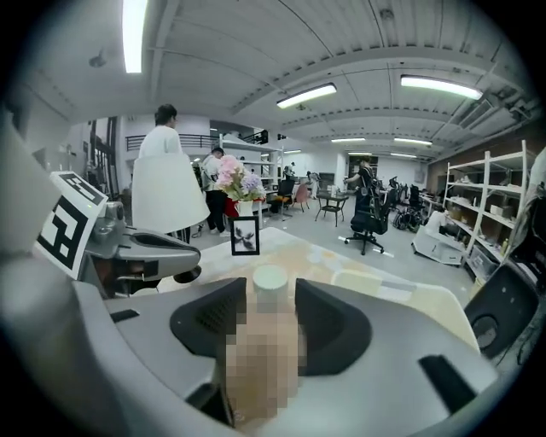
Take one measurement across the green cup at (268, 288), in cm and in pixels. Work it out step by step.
Real size ≈ 6.8 cm
Edges: (253, 288), (287, 288)
Apparent size = 287 - 253 = 34 px
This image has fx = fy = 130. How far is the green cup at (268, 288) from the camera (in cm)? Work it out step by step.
Distance from the camera = focal length * real size / apparent size = 130 * 6.8 / 34 = 26.0 cm
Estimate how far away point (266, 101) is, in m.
2.33
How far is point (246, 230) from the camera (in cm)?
48.8
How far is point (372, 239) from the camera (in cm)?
186.4
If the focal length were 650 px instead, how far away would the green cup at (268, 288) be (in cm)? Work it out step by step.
Distance from the camera = focal length * real size / apparent size = 650 * 6.8 / 34 = 130.0 cm
